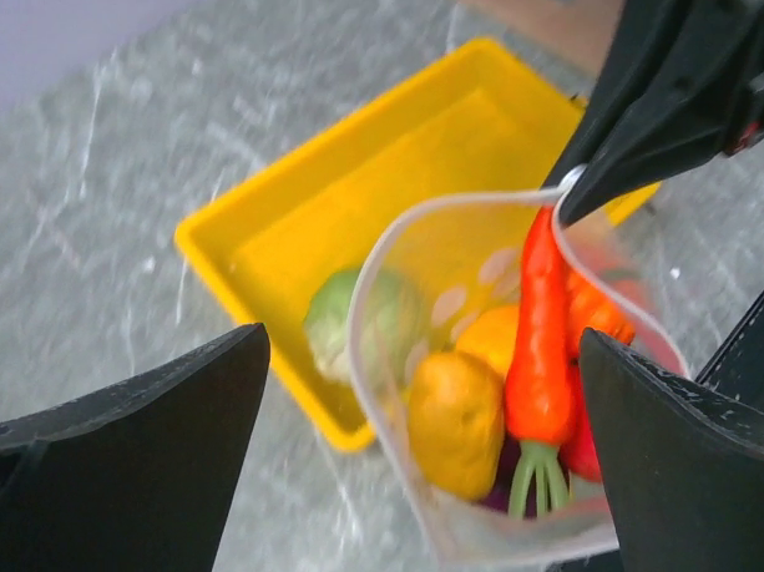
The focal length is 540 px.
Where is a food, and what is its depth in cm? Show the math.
Location: (455, 416)
Edge pixels: (450, 492), (461, 353)
Size in pixels = √((461 − 450)² + (492 − 353)²) = 139 px
Actual size ≈ 7.8 cm
Depth = focal length × actual size ÷ size in pixels = 540 × 7.8 ÷ 139 = 30.3 cm
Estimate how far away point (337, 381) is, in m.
0.449
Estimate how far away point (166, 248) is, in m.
0.511
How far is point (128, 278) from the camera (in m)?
0.496
